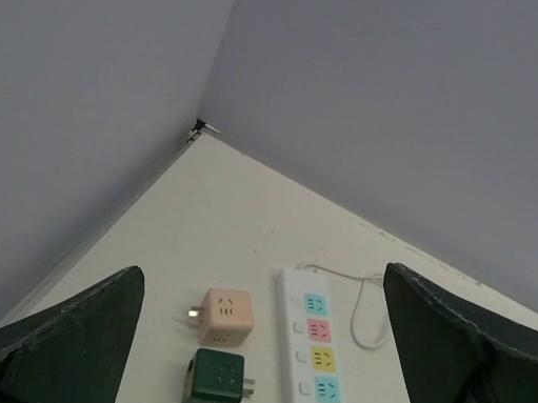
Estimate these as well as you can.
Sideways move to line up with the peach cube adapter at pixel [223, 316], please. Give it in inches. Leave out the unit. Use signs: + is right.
-2.7
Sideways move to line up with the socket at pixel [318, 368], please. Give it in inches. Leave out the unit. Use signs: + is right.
1.9
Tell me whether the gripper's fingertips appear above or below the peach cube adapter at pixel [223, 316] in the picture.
above
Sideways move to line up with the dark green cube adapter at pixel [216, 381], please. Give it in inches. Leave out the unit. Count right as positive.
-2.7
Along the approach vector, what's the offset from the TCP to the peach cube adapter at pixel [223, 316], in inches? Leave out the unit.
6.0
